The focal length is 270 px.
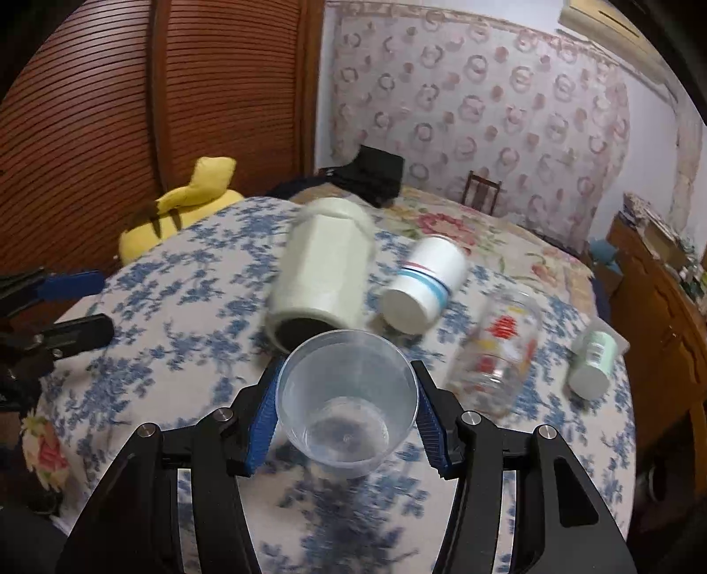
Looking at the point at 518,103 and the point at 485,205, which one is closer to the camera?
the point at 518,103

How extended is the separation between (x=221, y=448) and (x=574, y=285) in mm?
1201

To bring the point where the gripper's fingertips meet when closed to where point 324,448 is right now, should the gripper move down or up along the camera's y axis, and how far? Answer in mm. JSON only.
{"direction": "down", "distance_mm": 44}

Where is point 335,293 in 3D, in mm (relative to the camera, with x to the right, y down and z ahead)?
(-7, 1, 184)

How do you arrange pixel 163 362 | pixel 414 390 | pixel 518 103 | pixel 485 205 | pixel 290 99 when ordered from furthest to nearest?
pixel 485 205 → pixel 518 103 → pixel 290 99 → pixel 163 362 → pixel 414 390

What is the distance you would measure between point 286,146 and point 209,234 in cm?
96.4

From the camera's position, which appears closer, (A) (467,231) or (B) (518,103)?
(A) (467,231)

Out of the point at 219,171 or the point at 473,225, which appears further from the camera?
the point at 473,225

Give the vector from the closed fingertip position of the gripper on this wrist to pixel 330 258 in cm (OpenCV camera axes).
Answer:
(-1.3, -6.2, 7.3)

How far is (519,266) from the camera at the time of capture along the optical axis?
2.863ft

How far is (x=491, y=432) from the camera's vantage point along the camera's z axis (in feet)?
0.212

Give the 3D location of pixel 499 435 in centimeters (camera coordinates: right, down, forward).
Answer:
(4.5, 4.2, 6.3)

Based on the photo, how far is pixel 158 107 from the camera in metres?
0.509

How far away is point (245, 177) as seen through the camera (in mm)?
978

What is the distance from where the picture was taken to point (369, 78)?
61.68 inches

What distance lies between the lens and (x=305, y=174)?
1.331 m

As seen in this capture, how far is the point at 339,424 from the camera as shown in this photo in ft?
0.426

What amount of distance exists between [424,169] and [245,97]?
1434 mm

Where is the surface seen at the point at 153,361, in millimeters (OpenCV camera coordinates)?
(-174, 62, 195)

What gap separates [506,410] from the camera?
160 mm

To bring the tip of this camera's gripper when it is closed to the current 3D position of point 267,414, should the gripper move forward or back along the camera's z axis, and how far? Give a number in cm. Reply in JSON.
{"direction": "back", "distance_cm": 4.0}

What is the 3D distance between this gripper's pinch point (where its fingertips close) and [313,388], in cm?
2.1

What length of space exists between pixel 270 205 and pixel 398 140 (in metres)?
1.747

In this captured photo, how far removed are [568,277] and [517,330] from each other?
1025 millimetres

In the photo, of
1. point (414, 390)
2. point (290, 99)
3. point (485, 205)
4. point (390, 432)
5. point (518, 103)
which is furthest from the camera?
point (485, 205)

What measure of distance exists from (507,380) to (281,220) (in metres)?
0.365

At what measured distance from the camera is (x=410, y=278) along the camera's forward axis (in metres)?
0.225
